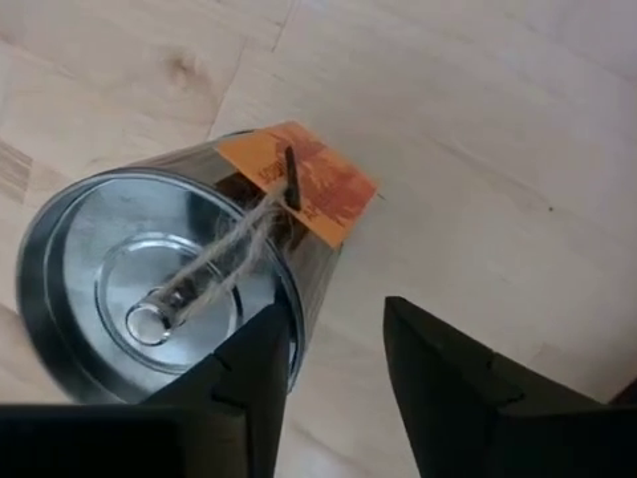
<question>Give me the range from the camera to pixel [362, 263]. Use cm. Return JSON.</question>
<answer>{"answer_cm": 18.5}</answer>
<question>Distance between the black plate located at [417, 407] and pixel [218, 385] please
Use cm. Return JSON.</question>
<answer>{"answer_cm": null}</answer>
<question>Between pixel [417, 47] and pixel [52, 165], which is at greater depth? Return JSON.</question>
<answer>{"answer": "pixel [52, 165]"}</answer>
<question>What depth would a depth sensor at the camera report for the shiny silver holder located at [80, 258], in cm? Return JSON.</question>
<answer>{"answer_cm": 10.8}</answer>
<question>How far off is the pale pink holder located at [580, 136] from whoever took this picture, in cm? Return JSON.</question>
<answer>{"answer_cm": null}</answer>
